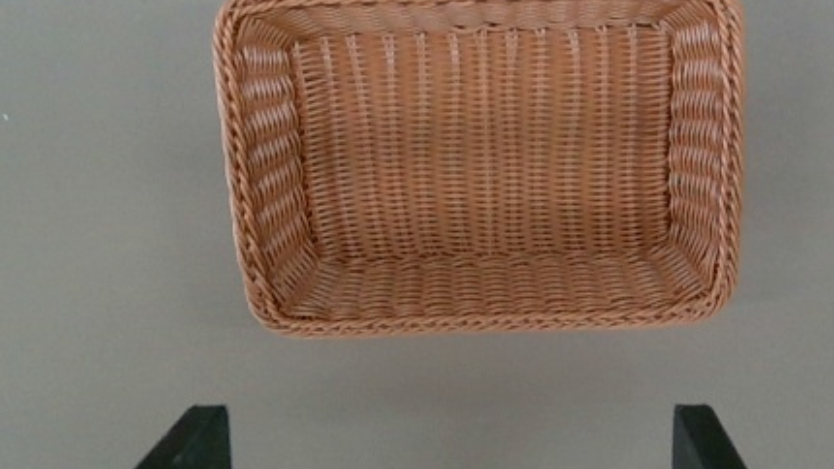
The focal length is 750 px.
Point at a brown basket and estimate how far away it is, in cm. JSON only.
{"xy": [466, 154], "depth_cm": 55.6}
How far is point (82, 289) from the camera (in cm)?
57.6
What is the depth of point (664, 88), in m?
0.549
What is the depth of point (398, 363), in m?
0.596
